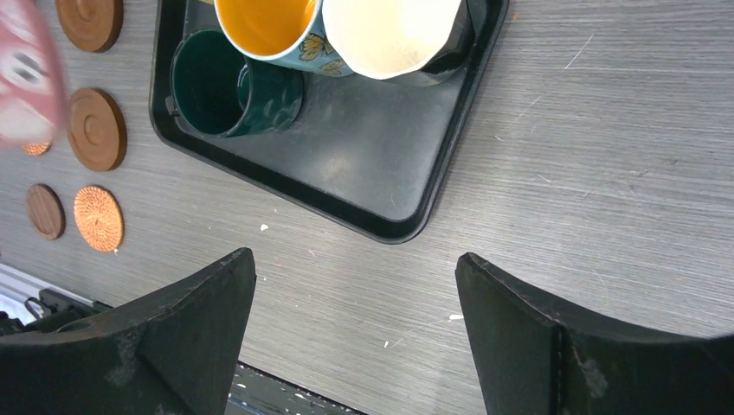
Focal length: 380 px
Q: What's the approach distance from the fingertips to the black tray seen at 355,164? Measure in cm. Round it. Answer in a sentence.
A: The forward offset of the black tray seen at 355,164 from the gripper's fingertips along the tool axis is 19 centimeters.
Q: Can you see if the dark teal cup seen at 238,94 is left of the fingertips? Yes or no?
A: yes
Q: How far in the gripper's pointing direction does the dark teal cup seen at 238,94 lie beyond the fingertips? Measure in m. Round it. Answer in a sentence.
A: Along the tool axis, the dark teal cup seen at 238,94 sits beyond the tool tip by 0.26 meters.
